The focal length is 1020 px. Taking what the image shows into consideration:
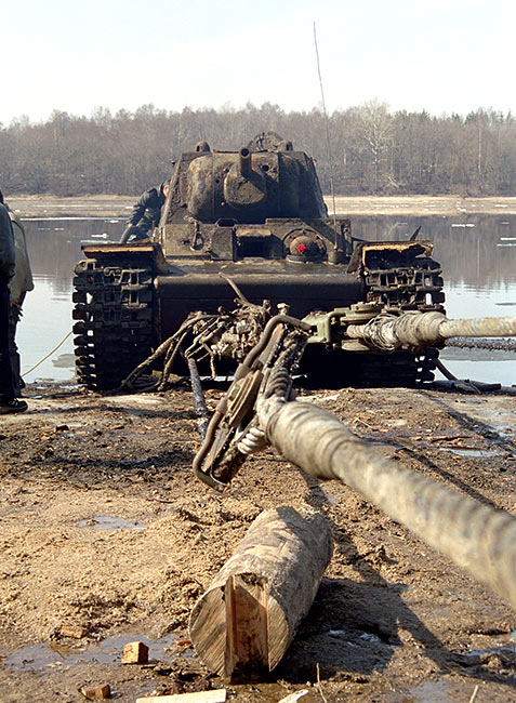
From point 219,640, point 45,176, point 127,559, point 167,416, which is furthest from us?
point 45,176

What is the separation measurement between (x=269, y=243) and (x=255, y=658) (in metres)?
8.69

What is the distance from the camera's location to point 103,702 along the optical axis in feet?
11.2

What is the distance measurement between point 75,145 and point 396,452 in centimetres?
6597

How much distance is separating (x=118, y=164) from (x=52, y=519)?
188 feet

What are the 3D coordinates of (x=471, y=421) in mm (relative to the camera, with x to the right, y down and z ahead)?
(1765, 578, 8484)

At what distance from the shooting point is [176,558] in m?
4.71

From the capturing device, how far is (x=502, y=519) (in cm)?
178

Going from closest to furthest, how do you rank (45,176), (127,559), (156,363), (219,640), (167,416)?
(219,640) < (127,559) < (167,416) < (156,363) < (45,176)

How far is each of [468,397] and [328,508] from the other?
4.34 metres

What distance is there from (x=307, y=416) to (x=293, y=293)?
7591 mm

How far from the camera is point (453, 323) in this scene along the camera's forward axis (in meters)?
4.12

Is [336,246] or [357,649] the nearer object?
[357,649]

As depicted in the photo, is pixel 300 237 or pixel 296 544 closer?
pixel 296 544

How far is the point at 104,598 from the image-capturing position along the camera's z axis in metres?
4.29

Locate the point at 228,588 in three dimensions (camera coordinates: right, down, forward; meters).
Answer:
(-0.11, 0.86, 3.70)

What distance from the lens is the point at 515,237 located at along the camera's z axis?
39.8 metres

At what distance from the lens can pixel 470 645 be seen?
392 centimetres

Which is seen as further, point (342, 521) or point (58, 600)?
point (342, 521)

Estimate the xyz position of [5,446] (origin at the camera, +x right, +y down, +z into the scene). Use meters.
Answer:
(-1.80, 0.68, 7.31)

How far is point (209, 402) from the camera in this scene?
9250 millimetres

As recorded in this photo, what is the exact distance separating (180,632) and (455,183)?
61997 millimetres

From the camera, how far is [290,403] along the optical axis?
3158mm
